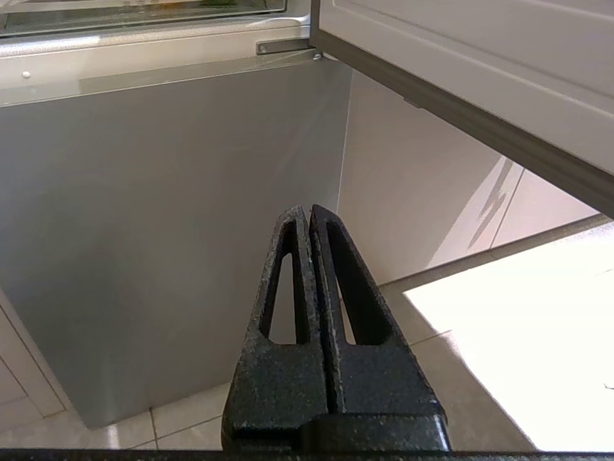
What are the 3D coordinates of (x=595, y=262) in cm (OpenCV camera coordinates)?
(107.0, 12.1, 161.6)

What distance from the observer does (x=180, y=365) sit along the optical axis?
0.922 metres

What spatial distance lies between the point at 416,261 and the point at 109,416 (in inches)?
37.17

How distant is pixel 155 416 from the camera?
984 mm

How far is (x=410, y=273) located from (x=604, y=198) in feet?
3.371

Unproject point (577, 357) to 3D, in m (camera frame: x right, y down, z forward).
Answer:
(0.808, 0.382, 1.295)

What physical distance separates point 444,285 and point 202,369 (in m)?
0.871

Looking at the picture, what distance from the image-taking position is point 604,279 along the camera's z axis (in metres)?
1.558

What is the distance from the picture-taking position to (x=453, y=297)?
1.408 metres

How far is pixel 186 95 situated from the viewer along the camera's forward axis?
56.6cm

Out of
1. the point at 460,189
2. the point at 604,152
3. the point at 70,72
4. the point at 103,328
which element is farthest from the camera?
the point at 460,189

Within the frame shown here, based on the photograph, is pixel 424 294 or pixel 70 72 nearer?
pixel 70 72

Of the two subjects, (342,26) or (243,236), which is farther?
(243,236)

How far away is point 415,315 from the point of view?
52.42 inches

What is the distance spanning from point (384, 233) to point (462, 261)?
55.4 centimetres

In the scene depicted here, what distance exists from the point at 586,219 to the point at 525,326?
0.741 metres

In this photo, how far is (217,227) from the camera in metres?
0.731

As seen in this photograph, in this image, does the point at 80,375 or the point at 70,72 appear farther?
the point at 80,375

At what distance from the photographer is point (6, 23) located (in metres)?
0.506

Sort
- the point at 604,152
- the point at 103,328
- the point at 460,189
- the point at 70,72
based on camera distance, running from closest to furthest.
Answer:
the point at 604,152
the point at 70,72
the point at 103,328
the point at 460,189

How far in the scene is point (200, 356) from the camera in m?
0.935

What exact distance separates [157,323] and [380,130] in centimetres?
60.8

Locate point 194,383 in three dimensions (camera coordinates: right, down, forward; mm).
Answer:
(-277, 375, 988)
